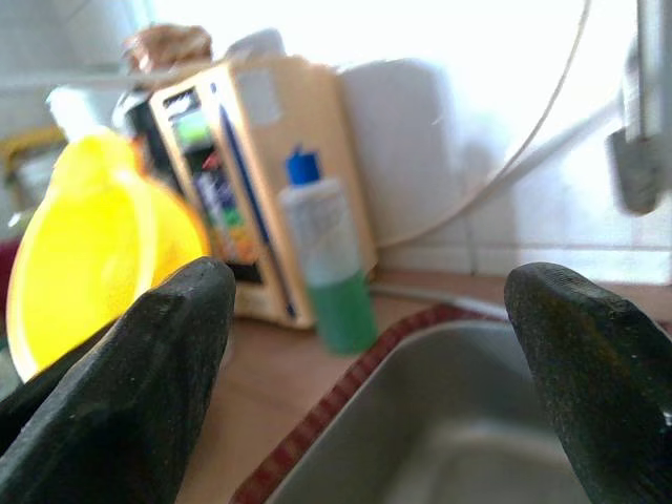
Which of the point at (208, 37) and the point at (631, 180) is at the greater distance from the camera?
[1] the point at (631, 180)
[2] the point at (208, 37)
2
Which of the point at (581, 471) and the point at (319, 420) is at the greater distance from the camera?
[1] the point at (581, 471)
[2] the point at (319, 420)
2
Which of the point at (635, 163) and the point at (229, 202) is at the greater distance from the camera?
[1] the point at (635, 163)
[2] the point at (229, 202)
2
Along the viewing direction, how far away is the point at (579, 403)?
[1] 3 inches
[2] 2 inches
1
